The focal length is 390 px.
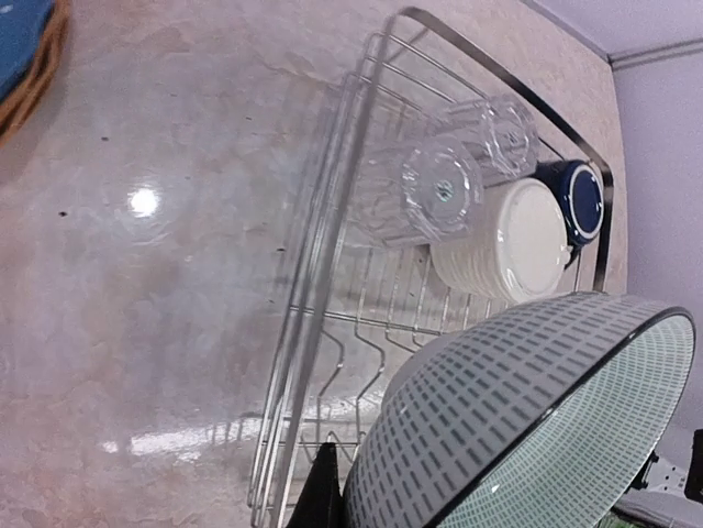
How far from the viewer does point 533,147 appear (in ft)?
0.899

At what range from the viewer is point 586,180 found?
1.044 ft

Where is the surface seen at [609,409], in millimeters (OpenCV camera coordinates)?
(89, 50, 108)

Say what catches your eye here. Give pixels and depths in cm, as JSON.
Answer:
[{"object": "navy mug", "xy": [577, 198], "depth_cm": 31.1}]

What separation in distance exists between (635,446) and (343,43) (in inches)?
13.98

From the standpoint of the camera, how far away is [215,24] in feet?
0.843

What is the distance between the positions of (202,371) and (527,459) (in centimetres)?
23.3

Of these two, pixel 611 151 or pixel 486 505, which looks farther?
pixel 611 151

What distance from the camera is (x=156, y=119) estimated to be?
0.244 meters

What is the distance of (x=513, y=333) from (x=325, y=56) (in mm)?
310

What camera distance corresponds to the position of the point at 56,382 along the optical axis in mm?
215

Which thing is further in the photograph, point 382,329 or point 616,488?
point 382,329

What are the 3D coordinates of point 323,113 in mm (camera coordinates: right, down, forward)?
(-24, -126, 308)

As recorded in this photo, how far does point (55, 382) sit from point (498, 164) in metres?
0.357

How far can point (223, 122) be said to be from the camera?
0.269 m

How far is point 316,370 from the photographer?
318mm

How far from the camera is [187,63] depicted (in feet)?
0.821
